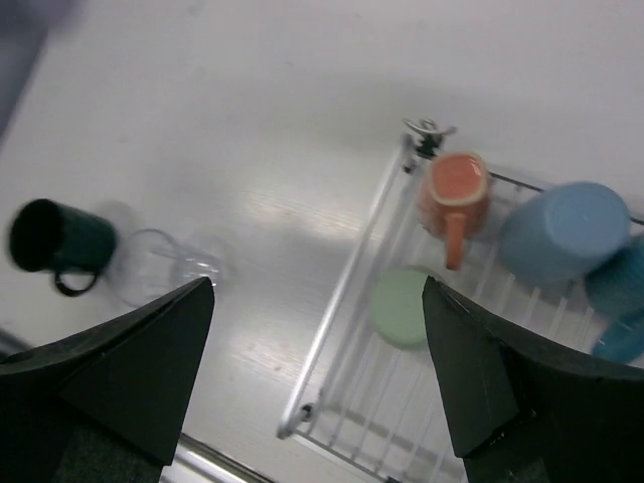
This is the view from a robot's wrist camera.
How far would the fingers have to move in a straight line to touch the light blue cup at (567, 231)?
=> 200 mm
What left-right shift would put the TCP in line with the rack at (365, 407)?
=> 43 mm to the right
Test item: indicate whether the orange mug is located left or right of the gripper.
=> right
Would the gripper still be short of the rack after advancing 30 mm in the direction it points?
=> yes
What is the projected distance from the fingertips to the orange mug along the approach direction?
=> 137 mm
